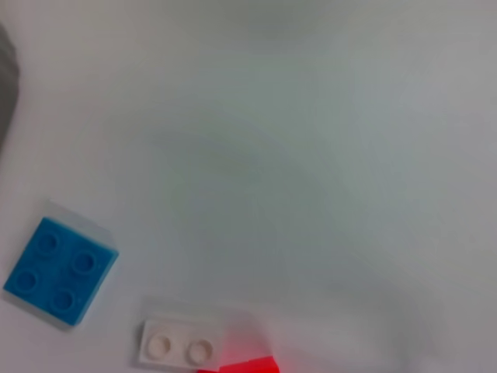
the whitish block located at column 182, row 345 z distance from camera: 0.18 m
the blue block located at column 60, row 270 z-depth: 0.18 m
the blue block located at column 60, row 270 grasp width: 0.03 m
